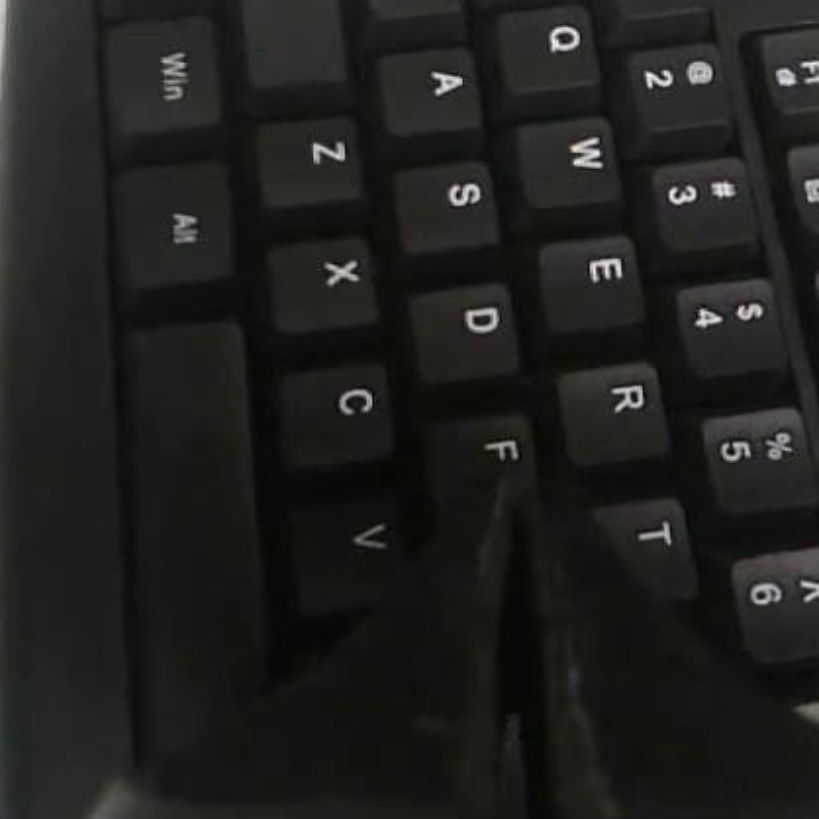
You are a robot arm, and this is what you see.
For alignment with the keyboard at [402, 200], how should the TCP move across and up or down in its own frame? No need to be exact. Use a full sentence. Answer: Aligning the claw with the keyboard at [402, 200] in the end effector's frame takes 2 centimetres to the left and 4 centimetres up.
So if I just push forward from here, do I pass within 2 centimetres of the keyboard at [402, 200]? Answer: no
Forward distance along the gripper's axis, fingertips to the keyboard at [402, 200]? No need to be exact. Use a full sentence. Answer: The gripper's remaining advance to be level with the keyboard at [402, 200] is 4 centimetres.
